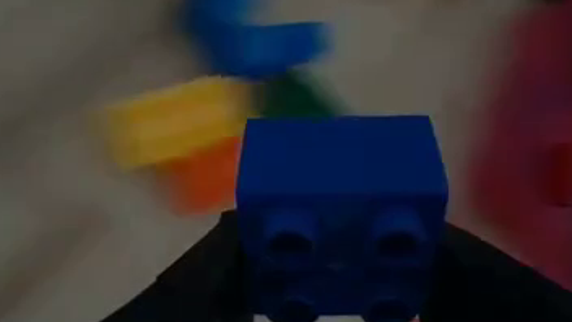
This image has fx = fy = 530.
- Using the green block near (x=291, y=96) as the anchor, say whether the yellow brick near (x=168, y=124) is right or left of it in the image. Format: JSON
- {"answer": "left"}
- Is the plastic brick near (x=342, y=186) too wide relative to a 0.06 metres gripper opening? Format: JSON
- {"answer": false}
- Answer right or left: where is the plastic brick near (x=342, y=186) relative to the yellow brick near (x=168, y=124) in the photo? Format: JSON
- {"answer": "right"}
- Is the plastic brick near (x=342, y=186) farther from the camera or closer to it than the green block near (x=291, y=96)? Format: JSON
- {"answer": "closer"}
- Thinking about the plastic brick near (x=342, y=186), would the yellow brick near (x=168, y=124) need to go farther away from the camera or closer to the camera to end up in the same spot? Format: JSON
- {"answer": "closer"}
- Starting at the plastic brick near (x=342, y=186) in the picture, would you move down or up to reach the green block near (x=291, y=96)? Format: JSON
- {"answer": "up"}
